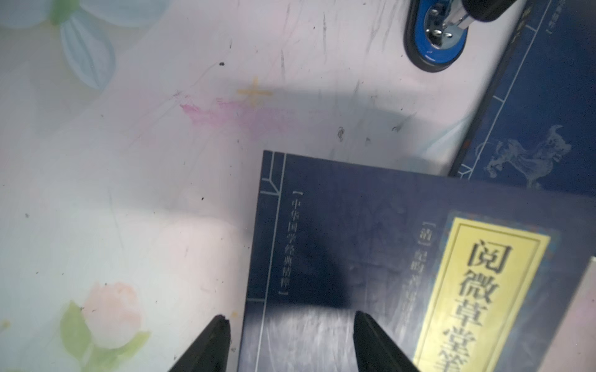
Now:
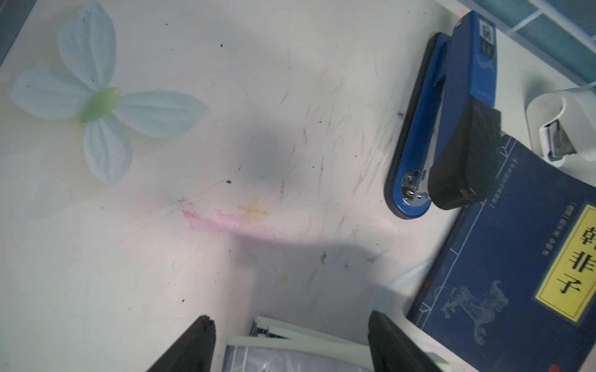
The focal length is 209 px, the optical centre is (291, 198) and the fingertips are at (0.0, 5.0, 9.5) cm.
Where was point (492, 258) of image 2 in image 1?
[550, 98]
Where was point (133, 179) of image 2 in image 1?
[123, 80]
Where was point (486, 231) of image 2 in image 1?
[541, 66]
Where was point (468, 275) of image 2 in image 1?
[518, 125]
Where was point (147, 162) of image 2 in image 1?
[132, 57]
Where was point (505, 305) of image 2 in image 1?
[566, 152]
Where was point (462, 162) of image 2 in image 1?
out of view
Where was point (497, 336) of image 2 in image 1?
[554, 188]
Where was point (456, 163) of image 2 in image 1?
out of view
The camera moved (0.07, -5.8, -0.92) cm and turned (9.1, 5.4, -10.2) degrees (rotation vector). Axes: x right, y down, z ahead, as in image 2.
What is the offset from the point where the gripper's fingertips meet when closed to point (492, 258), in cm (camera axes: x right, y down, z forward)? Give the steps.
Same point in image 1: (550, 98)
Lens distortion: small, but non-square pixels can throw off triangulation
Depth by eye ≈ 18.3 cm
Right of the camera ≈ 17.7 cm
Down from the camera ≈ 4.9 cm
Offset = (right, down, depth) − fingertips = (17.7, 4.9, 18.3) − (0.0, 5.0, 9.5) = (17.7, -0.1, 8.8) cm
Between the fingers? no
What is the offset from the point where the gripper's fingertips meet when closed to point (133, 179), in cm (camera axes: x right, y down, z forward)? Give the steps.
Same point in image 1: (123, 80)
Lens distortion: small
Corrected for the turn = (123, 80) rotated by (-9.1, -5.4, 10.2) degrees = (126, 85)
Shift in y = 85 − 179 = -94 px
Pixels from centre = 85 − 198 = -113 px
Depth = (focal length × move down − pixels from centre × move ahead) / shift = (209 × (-5.8) − (-113) × (-0.92)) / (-94) = (-1212.2 − 103.96) / (-94) = -1316.16 / (-94) = 14.0 cm
Right of the camera = (x − centre x) × depth / focal length = (133 − 291) × 14.0 / 209 = -10.6 cm
Down from the camera = (y − centre y) × depth / focal length = (179 − 198) × 14.0 / 209 = -1.3 cm
Offset = (right, down, depth) − fingertips = (-10.6, -1.3, 14.0) − (0.0, 5.0, 9.5) = (-10.6, -6.3, 4.5) cm
Between the fingers? no
